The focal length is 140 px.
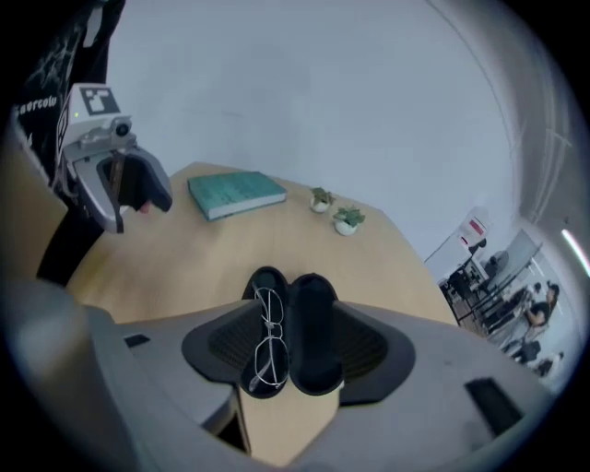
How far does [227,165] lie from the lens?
575 millimetres

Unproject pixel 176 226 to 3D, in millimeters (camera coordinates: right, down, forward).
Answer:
(-249, -12, 238)

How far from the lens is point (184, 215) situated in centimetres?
26.7

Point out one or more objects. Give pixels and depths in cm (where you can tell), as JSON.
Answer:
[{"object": "case", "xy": [315, 343], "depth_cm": 16.2}, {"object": "glasses", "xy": [263, 343]}]

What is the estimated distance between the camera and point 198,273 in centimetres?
19.3

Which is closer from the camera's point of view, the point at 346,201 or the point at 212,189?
the point at 212,189

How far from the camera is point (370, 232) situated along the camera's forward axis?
479 millimetres

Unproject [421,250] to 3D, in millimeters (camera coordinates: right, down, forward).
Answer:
(1370, 198, 1194)

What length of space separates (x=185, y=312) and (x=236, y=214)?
0.786 feet

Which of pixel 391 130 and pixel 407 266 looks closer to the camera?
pixel 407 266

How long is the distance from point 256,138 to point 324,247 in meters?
0.54

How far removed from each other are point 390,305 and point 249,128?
0.77 m

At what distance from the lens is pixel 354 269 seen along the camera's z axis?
0.31 metres

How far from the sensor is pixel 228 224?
0.961ft

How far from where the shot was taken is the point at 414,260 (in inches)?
17.59

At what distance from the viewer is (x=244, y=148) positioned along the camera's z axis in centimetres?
54.3

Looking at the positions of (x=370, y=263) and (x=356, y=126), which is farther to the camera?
(x=356, y=126)

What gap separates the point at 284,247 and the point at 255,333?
0.713 feet
